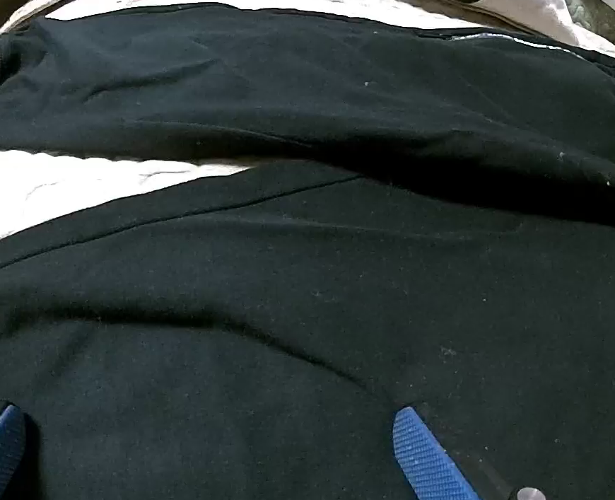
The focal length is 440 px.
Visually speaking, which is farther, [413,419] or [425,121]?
[425,121]

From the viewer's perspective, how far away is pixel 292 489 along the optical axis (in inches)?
3.56

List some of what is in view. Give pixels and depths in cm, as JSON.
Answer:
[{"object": "pants", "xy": [281, 366], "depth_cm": 11.0}]

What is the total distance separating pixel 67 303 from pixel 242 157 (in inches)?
3.36

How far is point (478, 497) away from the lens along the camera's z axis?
71mm

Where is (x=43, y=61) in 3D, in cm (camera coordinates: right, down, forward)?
(-14.5, -11.3, 20.0)

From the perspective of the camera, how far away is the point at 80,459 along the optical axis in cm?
8.4

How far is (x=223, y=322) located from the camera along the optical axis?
0.373 ft

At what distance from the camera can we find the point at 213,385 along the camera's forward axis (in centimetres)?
10.3

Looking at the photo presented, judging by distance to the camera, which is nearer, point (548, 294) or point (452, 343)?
point (452, 343)

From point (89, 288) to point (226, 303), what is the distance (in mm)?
39

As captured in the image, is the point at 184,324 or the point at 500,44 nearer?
the point at 184,324

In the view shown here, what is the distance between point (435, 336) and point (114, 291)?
95 mm

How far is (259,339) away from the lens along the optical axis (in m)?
0.114

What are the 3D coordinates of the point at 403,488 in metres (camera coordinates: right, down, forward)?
(0.027, 0.058, 0.095)

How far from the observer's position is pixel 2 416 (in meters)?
0.079

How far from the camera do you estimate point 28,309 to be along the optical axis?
103 mm

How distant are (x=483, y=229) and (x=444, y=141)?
1.44 inches
